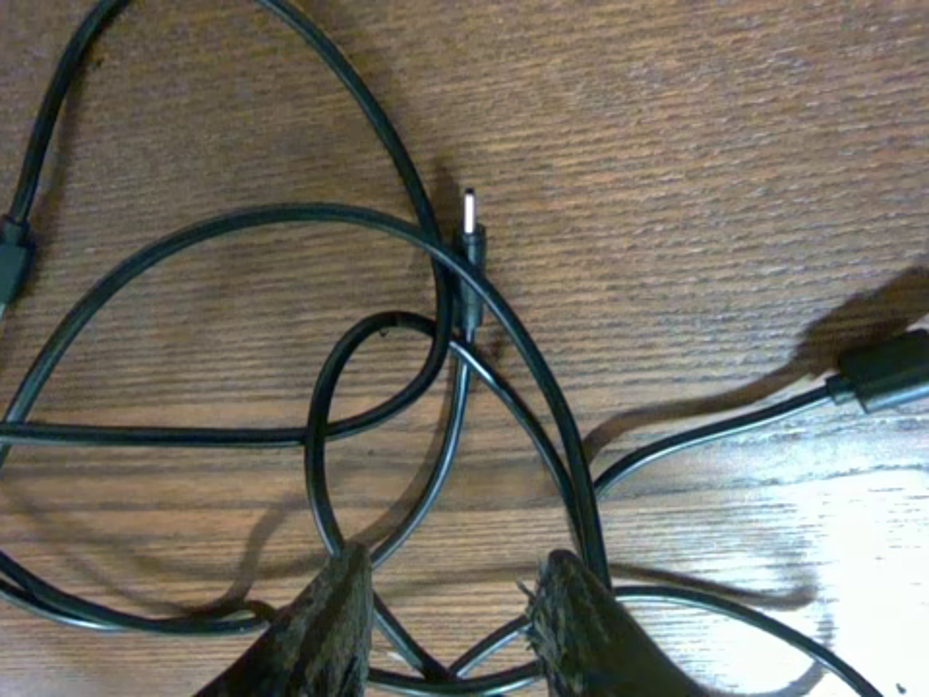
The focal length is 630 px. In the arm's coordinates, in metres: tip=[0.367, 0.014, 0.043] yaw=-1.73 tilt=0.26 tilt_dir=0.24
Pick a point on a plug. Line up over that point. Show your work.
Plug: pixel (0, 258)
Going straight down, the gripper lands at: (486, 453)
Gap right in the image ≈ -0.114 m
Gap up in the image ≈ 0.045 m
Image right, in the arm's axes = (cos(yaw), sin(yaw)) = (cos(-1.73), sin(-1.73)) = (-0.159, -0.987)
Image up, in the arm's axes = (-sin(yaw), cos(yaw)) = (0.987, -0.159)
Move = gap right × image right + gap up × image up = -0.114 × (-0.159, -0.987) + 0.045 × (0.987, -0.159) = (0.063, 0.105) m
Target = tip + move = (0.367, 0.014) + (0.063, 0.105) = (0.430, 0.119) m
Distance to move = √(0.063² + 0.105²) = 0.122 m
Lined up already (within 0.02 m)? 0.122 ≥ 0.02, so no
